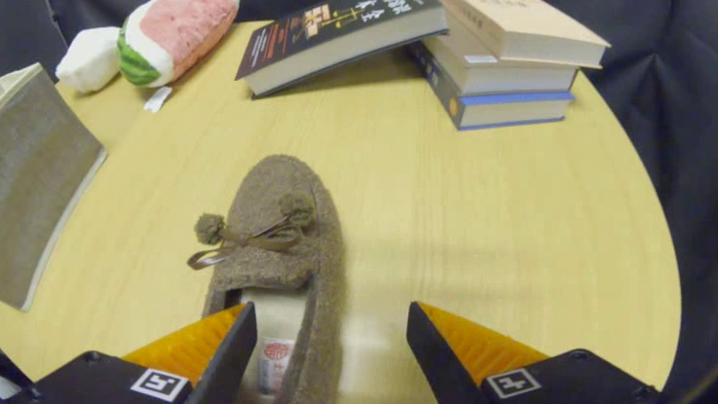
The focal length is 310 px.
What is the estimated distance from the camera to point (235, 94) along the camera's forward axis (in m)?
0.375

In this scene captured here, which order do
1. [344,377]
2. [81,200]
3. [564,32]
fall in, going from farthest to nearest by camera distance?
1. [81,200]
2. [564,32]
3. [344,377]

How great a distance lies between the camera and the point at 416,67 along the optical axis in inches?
16.10

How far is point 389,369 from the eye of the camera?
18.3 centimetres

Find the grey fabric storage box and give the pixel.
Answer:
[3, 192]

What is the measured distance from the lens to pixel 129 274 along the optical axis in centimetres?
22.0

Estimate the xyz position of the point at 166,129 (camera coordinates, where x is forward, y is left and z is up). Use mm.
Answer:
(334, 245, 100)

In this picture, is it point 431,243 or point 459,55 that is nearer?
point 431,243

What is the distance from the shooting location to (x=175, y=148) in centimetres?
31.3

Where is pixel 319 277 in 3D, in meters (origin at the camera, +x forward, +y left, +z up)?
(0.181, 0.023, -0.052)

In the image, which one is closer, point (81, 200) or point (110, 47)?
point (81, 200)

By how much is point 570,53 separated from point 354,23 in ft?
0.828

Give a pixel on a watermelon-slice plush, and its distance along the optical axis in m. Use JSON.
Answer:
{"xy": [177, 32], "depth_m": 0.338}

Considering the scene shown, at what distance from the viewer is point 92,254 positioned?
230mm

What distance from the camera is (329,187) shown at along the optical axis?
277 millimetres

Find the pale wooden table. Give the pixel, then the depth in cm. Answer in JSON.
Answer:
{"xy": [508, 226], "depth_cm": 25.1}

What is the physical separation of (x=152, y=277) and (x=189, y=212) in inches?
3.13

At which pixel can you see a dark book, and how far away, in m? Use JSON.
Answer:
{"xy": [339, 32], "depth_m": 0.308}

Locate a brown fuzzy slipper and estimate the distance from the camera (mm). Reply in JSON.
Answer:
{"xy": [280, 273], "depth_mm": 172}

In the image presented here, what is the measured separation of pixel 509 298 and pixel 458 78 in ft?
0.822

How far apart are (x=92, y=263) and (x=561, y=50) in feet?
1.799

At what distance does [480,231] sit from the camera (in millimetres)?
249
